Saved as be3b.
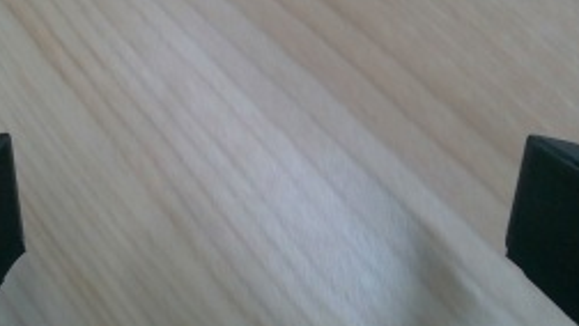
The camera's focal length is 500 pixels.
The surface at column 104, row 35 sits 0.14 metres from the camera.
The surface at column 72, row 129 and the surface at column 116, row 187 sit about 0.02 metres from each other.
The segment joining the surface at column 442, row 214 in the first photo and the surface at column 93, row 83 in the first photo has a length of 0.10 metres.
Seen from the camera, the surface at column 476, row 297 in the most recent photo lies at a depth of 0.12 metres.
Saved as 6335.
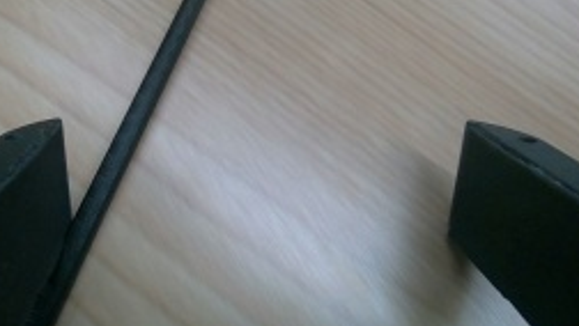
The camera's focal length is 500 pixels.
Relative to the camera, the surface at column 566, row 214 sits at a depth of 0.07 metres.
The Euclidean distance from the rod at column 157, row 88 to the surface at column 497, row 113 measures 0.08 metres.
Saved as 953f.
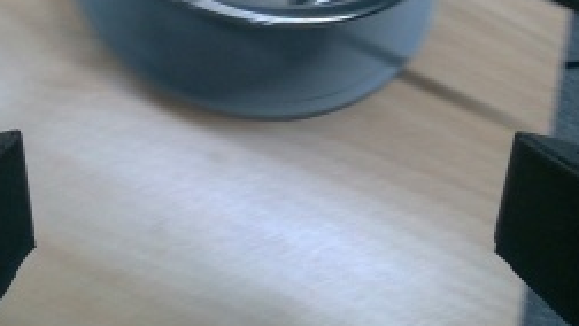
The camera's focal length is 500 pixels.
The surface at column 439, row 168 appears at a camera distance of 0.20 metres.
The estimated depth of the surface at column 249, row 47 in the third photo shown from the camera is 0.19 metres.
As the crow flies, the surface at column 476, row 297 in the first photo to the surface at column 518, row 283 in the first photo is 0.01 metres.
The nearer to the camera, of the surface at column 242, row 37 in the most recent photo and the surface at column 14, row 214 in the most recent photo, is the surface at column 14, row 214 in the most recent photo.
